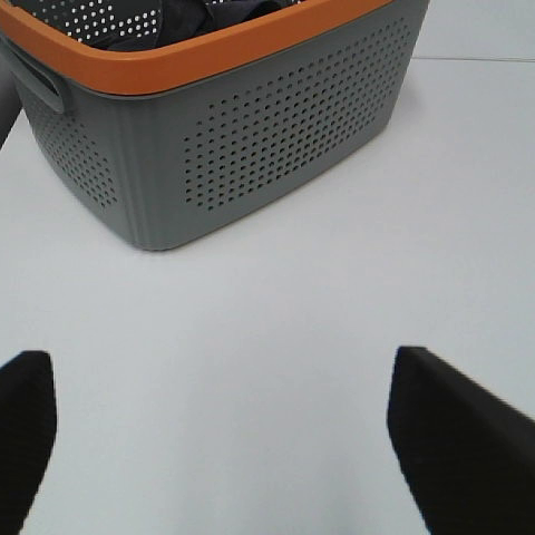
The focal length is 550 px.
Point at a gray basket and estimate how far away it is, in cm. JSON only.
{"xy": [301, 146], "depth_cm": 48.1}
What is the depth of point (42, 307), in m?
0.440
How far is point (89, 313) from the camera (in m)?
0.436
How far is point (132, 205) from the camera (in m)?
0.428
